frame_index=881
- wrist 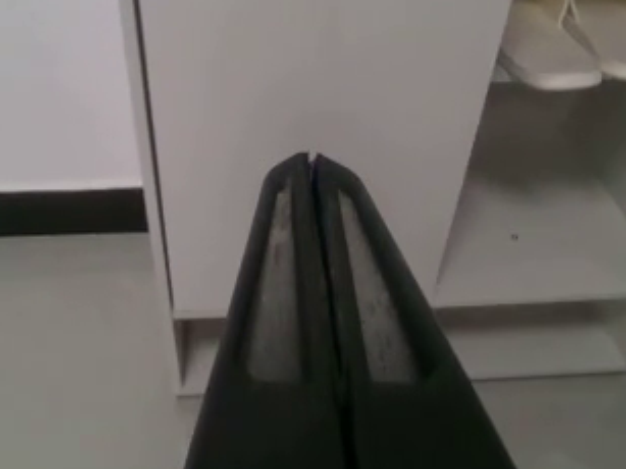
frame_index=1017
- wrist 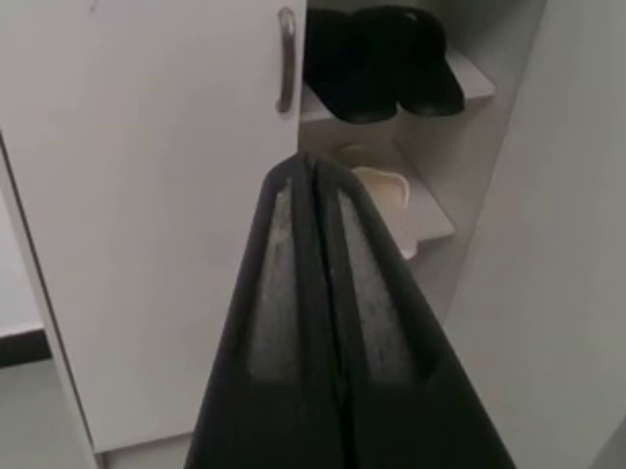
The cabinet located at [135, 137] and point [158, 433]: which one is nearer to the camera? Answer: the cabinet located at [135, 137]
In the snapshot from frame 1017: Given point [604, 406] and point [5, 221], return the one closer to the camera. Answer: point [604, 406]
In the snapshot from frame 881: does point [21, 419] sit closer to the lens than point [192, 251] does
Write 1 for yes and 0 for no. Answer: 0
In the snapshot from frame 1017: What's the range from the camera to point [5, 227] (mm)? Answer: 920 millimeters
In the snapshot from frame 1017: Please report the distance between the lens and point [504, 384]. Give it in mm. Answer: 909 millimeters
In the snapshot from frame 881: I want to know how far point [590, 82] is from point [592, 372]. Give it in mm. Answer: 416 millimeters
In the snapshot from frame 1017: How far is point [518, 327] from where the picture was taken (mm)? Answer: 849 millimeters
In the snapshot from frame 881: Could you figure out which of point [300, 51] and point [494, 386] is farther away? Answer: point [494, 386]
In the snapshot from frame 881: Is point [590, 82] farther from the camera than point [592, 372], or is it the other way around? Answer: point [592, 372]
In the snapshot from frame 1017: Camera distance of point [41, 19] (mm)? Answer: 456 millimeters
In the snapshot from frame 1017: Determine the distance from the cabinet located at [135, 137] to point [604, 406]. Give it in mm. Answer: 564 millimeters
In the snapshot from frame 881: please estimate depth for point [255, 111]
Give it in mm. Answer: 493 millimeters
